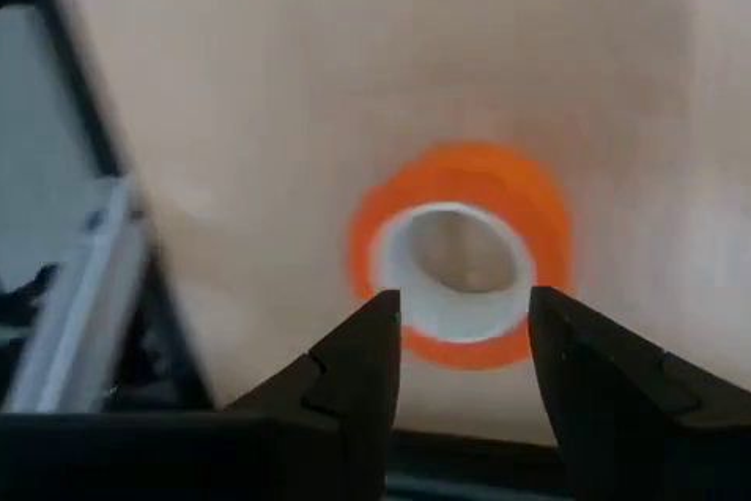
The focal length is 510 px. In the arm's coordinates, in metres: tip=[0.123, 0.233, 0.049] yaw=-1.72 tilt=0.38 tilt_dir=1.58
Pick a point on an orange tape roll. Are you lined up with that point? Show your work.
Orange tape roll: pixel (457, 254)
Going straight down, the gripper lands at: (495, 245)
Gap right in the picture ≈ -0.017 m
Gap up in the picture ≈ -0.017 m
Picture right, in the arm's axes = (cos(yaw), sin(yaw)) = (cos(-1.72), sin(-1.72)) = (-0.149, -0.989)
Picture up, in the arm's axes = (-sin(yaw), cos(yaw)) = (0.989, -0.149)
Move = gap right · picture right + gap up · picture up = -0.017 · (-0.149, -0.989) + (-0.017) · (0.989, -0.149) = (-0.014, 0.019) m
New position = tip + move = (0.123, 0.233) + (-0.014, 0.019) = (0.109, 0.252) m
Length of the move = √((-0.014)² + 0.019²) = 0.024 m
Lined up (within 0.02 m)? 0.024 ≥ 0.02, so no
